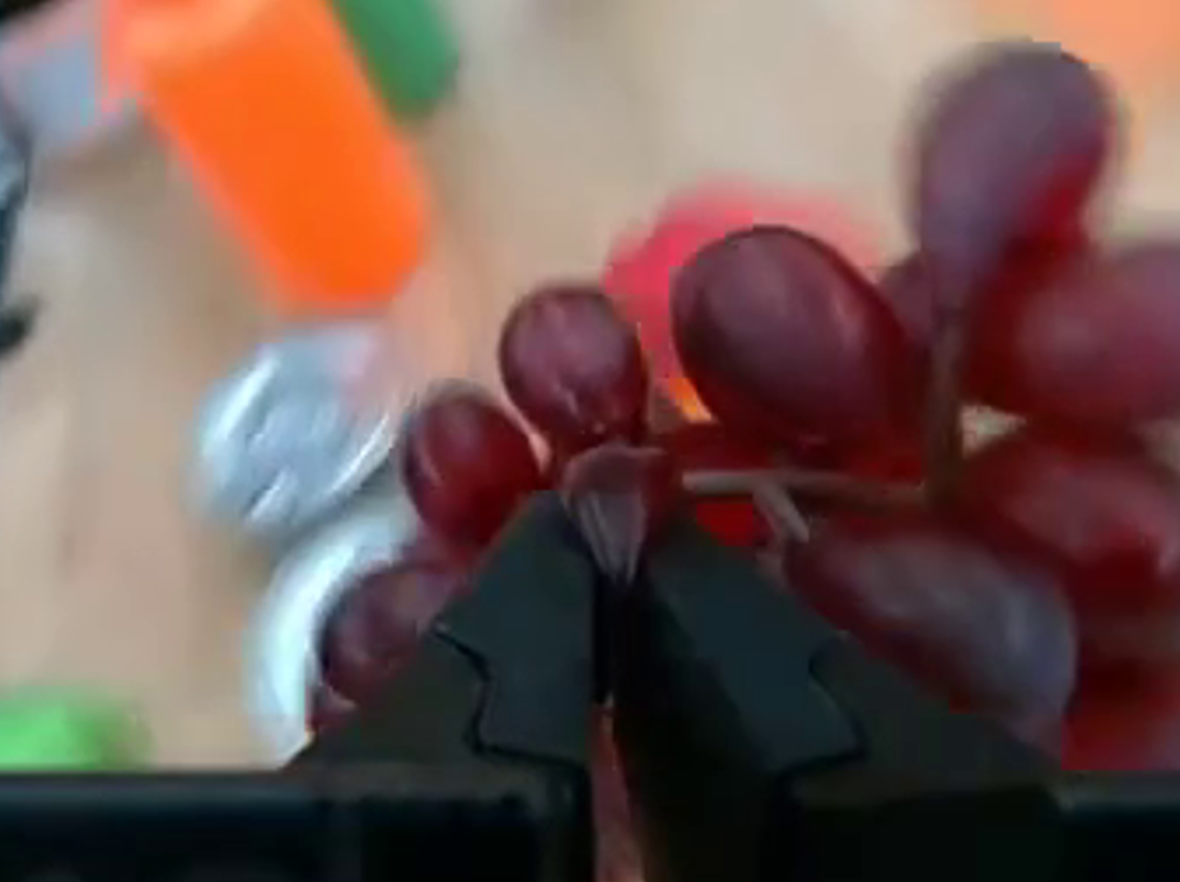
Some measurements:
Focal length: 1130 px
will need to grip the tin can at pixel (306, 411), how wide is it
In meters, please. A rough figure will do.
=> 0.08 m
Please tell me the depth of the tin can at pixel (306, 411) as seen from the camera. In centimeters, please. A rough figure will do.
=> 39 cm
